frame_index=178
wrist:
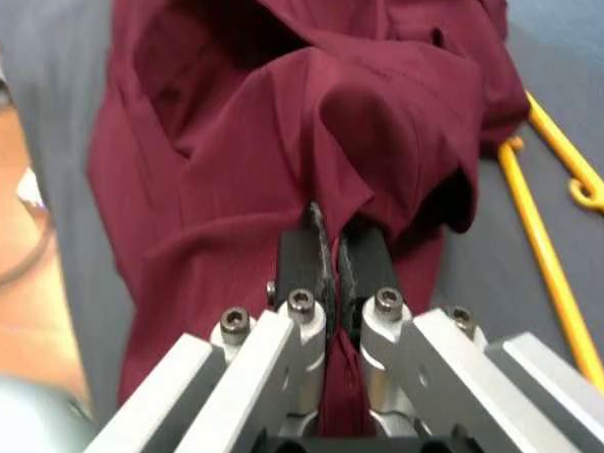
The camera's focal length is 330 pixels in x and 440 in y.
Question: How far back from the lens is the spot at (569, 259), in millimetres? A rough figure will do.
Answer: Roughly 237 millimetres.

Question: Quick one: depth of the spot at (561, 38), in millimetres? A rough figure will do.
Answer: It's 451 millimetres away.

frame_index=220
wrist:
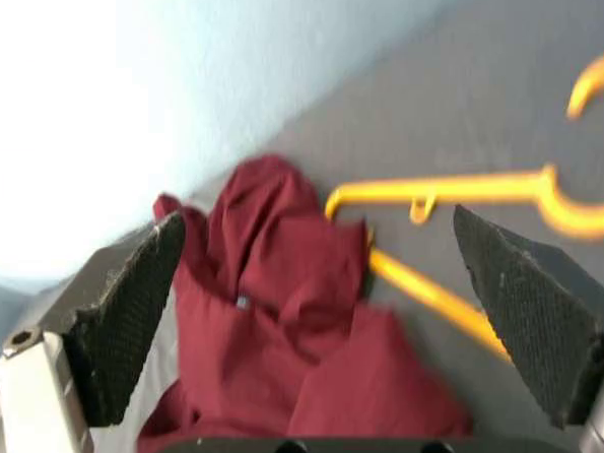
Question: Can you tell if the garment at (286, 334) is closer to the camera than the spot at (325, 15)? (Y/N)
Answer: Y

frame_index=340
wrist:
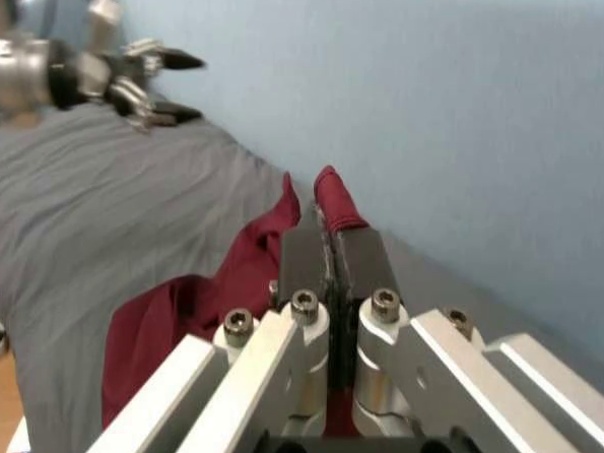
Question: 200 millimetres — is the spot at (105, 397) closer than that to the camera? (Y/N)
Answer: N

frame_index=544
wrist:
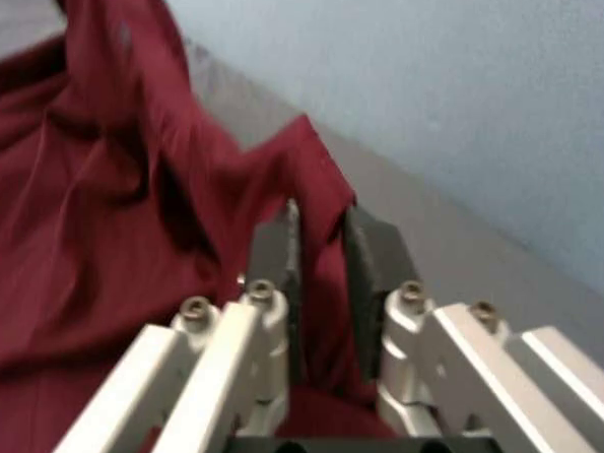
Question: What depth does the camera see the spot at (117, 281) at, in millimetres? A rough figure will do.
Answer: 274 millimetres from the camera.

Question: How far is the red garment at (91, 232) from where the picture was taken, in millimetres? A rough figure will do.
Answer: Maybe 292 millimetres.

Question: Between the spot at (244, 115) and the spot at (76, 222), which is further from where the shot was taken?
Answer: I think the spot at (244, 115).

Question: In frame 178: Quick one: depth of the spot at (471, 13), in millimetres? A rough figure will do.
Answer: I'd estimate 258 millimetres.

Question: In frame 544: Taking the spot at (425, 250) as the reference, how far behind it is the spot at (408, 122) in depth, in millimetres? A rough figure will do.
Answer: The spot at (408, 122) is 103 millimetres farther back.

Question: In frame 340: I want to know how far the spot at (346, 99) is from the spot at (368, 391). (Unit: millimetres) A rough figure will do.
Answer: Around 623 millimetres, point to point.

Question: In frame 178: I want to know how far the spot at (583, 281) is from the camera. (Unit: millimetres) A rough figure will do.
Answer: Somewhere near 229 millimetres.

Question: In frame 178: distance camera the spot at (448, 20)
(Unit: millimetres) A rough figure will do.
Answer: Roughly 257 millimetres.

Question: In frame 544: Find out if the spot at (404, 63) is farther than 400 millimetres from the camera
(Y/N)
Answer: Y

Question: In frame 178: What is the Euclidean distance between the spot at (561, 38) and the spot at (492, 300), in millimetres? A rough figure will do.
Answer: My estimate is 401 millimetres.

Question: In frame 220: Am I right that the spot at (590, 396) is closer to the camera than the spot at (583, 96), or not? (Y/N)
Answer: Y

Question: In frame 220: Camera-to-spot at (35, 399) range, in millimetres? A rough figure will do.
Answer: About 57 millimetres.

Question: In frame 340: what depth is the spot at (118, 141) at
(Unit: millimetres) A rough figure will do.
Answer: Roughly 807 millimetres.

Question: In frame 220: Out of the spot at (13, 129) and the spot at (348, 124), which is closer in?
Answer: The spot at (348, 124) sits closer.

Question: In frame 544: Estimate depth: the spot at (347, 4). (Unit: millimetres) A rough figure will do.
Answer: 518 millimetres from the camera.

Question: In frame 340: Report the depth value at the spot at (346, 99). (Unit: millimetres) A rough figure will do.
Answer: About 667 millimetres from the camera.

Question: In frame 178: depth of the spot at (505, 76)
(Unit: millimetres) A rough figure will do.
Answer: Roughly 251 millimetres.

